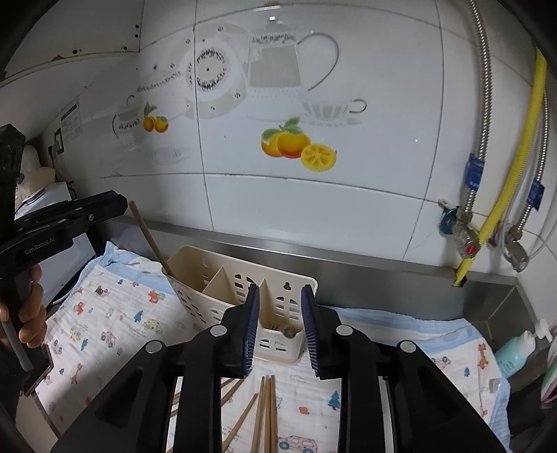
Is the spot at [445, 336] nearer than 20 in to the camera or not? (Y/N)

Y

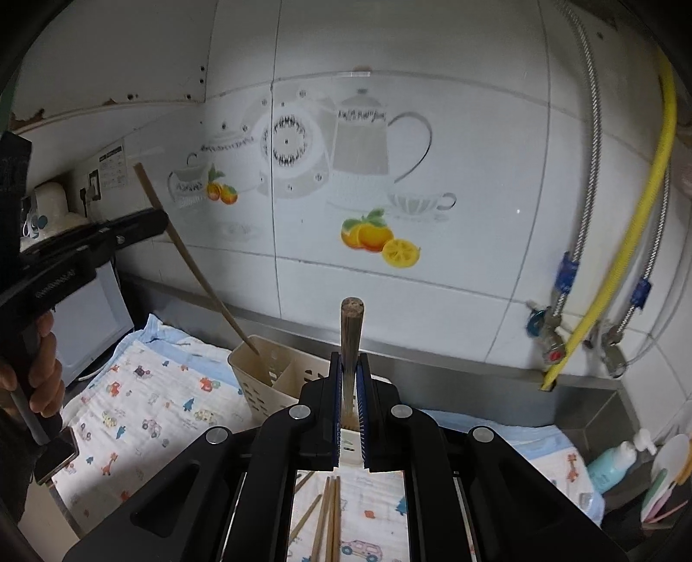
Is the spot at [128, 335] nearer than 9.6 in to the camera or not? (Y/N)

N

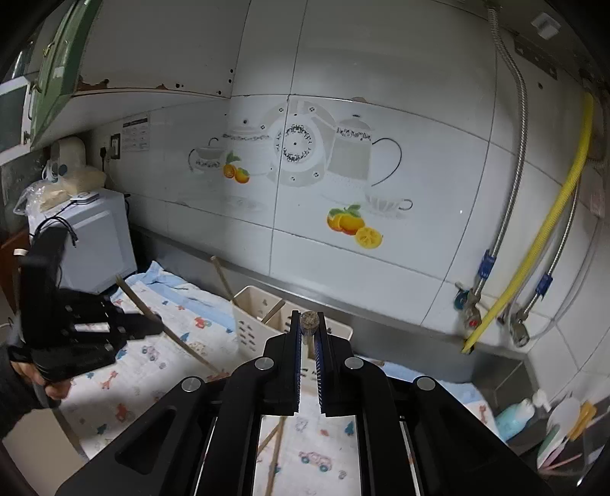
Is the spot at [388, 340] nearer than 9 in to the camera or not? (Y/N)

N

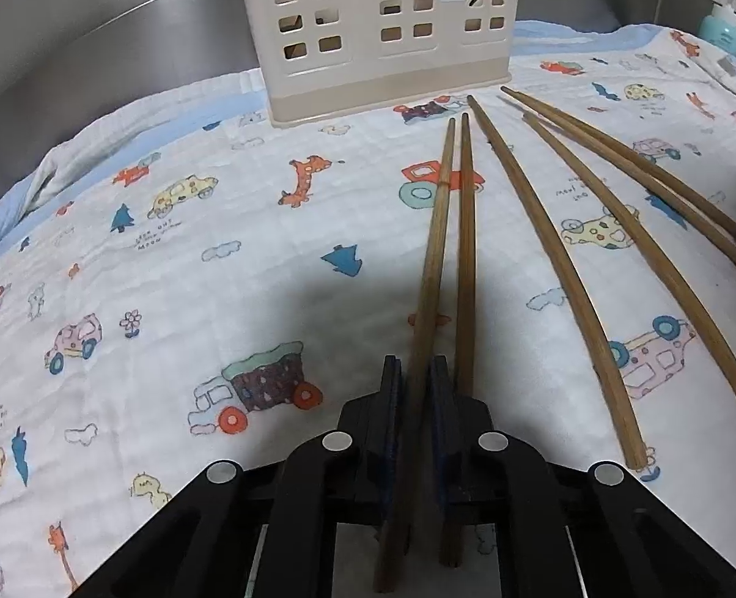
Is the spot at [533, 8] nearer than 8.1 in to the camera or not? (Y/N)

N

